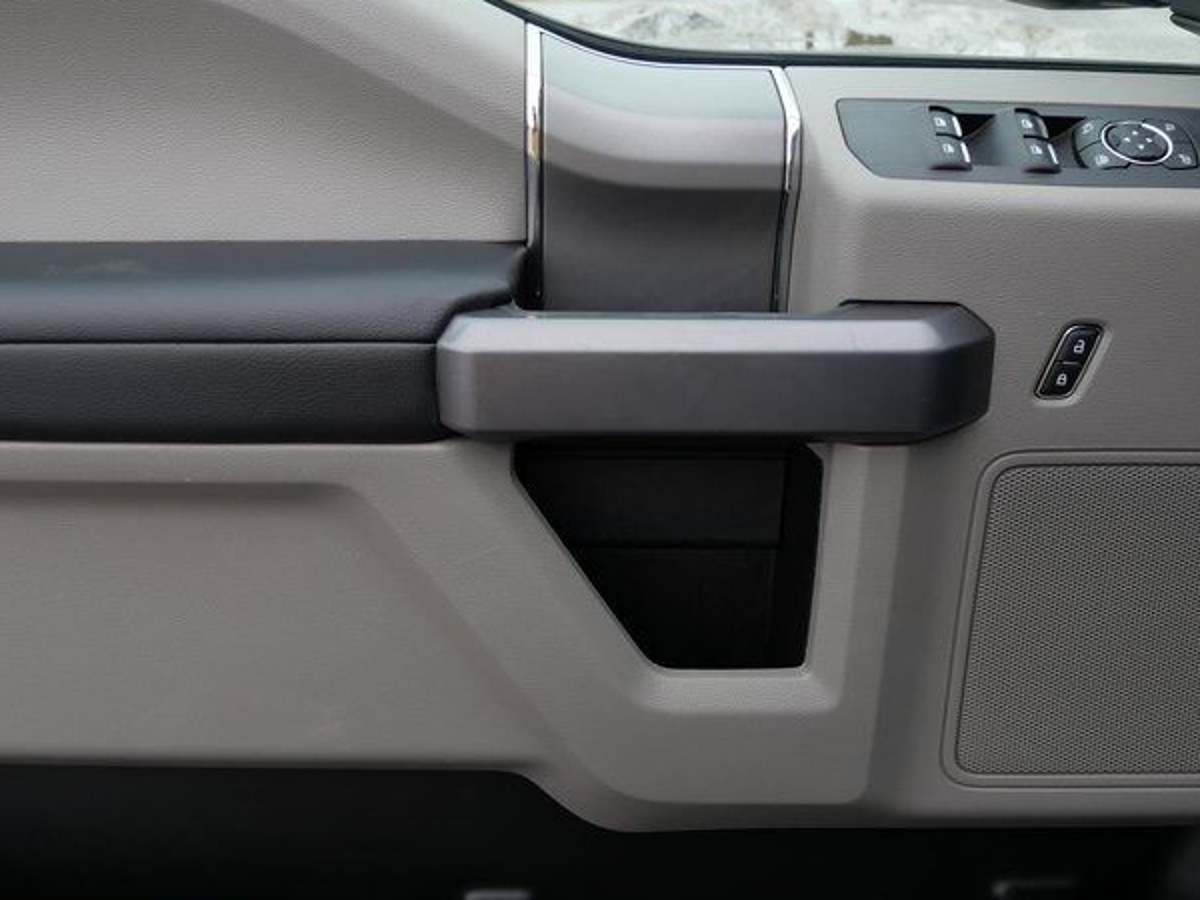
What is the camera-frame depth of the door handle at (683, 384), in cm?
67.2
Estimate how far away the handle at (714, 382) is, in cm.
67.2
